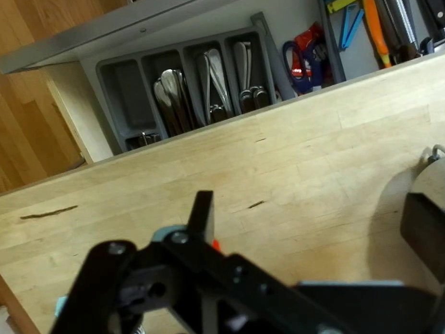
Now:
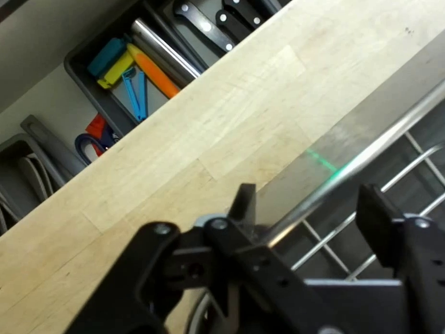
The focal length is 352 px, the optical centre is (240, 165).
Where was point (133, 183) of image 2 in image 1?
[378, 105]
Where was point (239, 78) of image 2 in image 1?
out of view
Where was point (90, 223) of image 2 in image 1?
[338, 120]
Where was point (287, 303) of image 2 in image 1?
on the gripper
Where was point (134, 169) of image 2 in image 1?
[384, 96]
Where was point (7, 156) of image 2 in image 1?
[234, 38]
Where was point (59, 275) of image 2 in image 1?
[303, 144]
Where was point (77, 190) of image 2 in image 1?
[341, 96]
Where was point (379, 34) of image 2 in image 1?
out of view
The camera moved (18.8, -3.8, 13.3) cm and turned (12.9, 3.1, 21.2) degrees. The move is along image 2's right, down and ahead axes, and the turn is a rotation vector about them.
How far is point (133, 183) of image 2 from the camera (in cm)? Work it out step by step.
Same point in image 1: (378, 105)
Lens distortion: small
Without the rotation = (378, 105) rotated by (-12.9, -3.1, -21.2) degrees = (338, 143)
Parallax in x = 338 - 133 = 205 px
Pixels from centre = 338 - 240 = 98 px
Depth = (focal length · move right - pixels from centre · move ahead) / parallax = (352 · 18.8 - 98 · 13.3) / 205 = (6617.6 - 1303.4) / 205 = 5314.2 / 205 = 25.9 cm
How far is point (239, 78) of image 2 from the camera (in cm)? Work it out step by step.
Same point in image 1: out of view, so can't triangulate
Depth by eye ≈ 25.5 cm
